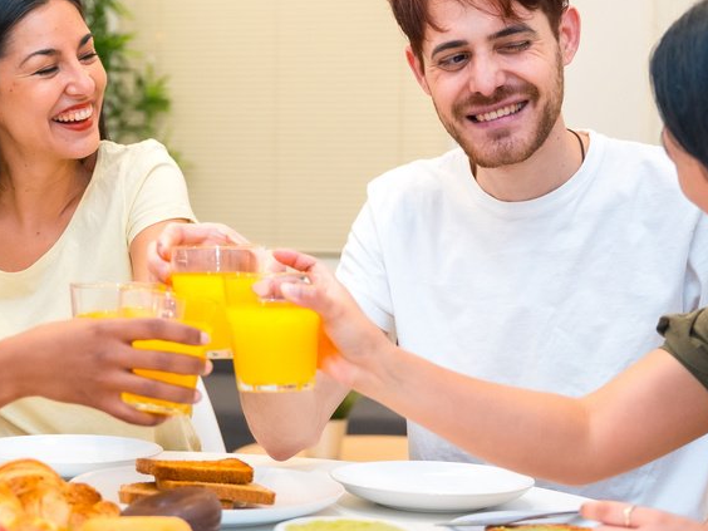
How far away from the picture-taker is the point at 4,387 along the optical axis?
1.37m

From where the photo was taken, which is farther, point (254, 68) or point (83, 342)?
point (254, 68)

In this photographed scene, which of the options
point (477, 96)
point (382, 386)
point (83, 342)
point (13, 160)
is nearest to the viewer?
point (83, 342)

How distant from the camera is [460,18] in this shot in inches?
81.7

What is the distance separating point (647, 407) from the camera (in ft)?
5.23

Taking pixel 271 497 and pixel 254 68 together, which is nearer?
pixel 271 497

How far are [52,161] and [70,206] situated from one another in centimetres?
9

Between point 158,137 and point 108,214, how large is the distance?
3.73 meters

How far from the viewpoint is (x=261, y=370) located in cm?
152

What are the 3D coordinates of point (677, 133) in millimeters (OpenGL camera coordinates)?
(297, 123, -1326)

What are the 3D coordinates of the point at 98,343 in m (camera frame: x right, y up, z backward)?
(-0.25, -0.08, -1.33)

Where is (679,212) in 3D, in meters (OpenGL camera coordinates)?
(0.47, 0.08, -2.08)

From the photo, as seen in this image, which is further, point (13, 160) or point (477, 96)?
point (13, 160)

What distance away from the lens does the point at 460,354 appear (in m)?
2.14

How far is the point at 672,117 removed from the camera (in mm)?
1319

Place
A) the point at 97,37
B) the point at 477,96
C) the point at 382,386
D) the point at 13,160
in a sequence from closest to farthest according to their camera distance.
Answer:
the point at 382,386
the point at 477,96
the point at 13,160
the point at 97,37

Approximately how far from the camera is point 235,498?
1.51 m

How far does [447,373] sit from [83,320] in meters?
0.47

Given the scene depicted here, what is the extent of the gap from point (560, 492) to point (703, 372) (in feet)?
0.86

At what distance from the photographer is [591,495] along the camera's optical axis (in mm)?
2032

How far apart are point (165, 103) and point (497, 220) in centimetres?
390

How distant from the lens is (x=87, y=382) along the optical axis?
53.3 inches

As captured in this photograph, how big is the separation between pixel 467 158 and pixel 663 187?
30 cm
